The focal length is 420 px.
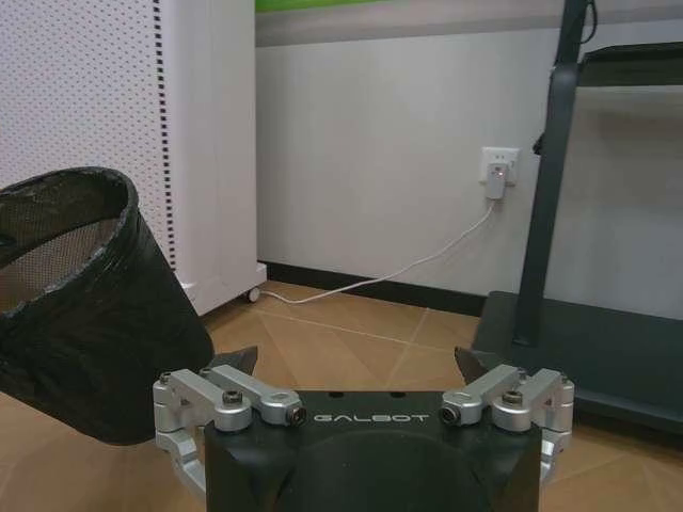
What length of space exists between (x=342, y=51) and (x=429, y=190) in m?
0.427

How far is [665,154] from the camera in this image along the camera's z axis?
878mm

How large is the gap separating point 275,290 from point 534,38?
0.909m

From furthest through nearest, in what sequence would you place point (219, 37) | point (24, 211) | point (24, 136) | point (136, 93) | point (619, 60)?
point (24, 136) → point (219, 37) → point (136, 93) → point (619, 60) → point (24, 211)

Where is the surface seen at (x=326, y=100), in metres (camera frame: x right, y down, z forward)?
(-0.028, -0.430, 1.130)

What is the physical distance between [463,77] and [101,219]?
856 millimetres

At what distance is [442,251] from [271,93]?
65.1 centimetres

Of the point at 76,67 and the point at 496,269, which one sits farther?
the point at 496,269

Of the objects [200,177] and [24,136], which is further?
[24,136]

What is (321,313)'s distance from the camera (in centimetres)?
110.1

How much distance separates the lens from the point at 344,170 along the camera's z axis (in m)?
1.157

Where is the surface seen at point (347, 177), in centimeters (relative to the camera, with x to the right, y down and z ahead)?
(3.1, -22.7, 116.0)

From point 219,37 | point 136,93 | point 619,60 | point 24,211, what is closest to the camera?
point 24,211

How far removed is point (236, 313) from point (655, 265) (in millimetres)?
995

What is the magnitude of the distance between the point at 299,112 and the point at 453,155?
17.35 inches

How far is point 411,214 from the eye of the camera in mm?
1116

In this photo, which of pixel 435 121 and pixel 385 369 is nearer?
pixel 385 369

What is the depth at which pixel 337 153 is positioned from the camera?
1.152 meters

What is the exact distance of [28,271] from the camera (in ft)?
1.552

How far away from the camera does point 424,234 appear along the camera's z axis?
1114mm

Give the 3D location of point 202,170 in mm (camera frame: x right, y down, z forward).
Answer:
(-271, -181, 844)

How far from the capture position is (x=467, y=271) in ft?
3.586

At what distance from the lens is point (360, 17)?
1.045m
